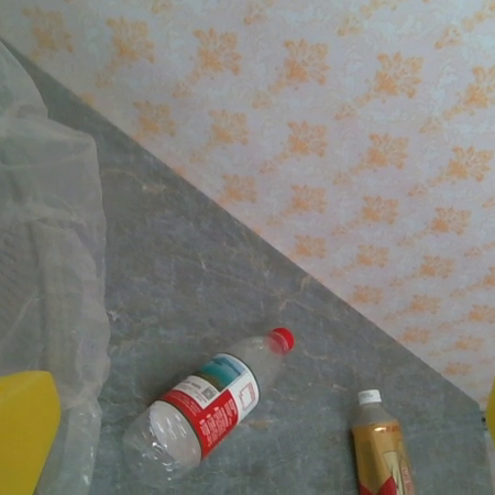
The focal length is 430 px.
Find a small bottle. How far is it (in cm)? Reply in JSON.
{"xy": [187, 422], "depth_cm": 37.2}
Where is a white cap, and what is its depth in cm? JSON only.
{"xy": [367, 396], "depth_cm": 59.5}
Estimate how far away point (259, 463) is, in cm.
47.4
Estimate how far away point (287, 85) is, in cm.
47.0
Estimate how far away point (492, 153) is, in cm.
48.8
